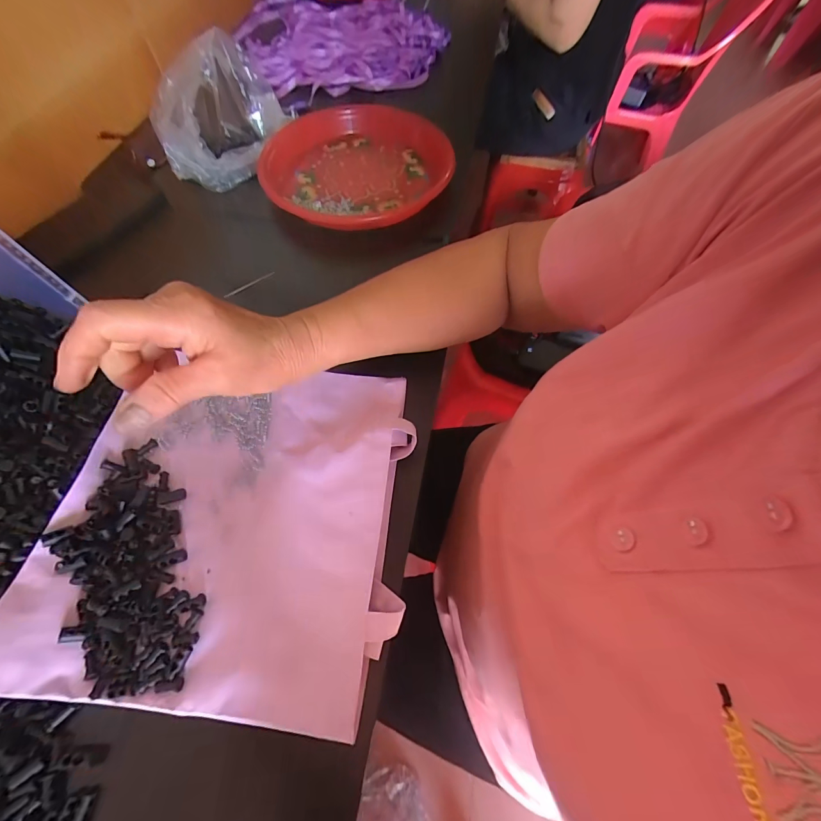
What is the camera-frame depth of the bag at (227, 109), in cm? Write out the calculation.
Opposite edges: (170, 65), (254, 175)
Real span across the view: about 16.7 cm
Apparent span = sqrt((254 - 170)^2 + (175 - 65)^2) = 138 px
Focal length: about 370 px
Distance from the camera = focal length * real span / apparent span = 370 * 16.7 / 138 = 44.8 cm
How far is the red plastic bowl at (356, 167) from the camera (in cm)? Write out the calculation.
Opposite edges: (256, 168), (454, 167)
Real span across the view: about 25.0 cm
Apparent span = sqrt((454 - 256)^2 + (168 - 167)^2) = 198 px
Distance from the camera = focal length * real span / apparent span = 370 * 25.0 / 198 = 46.7 cm
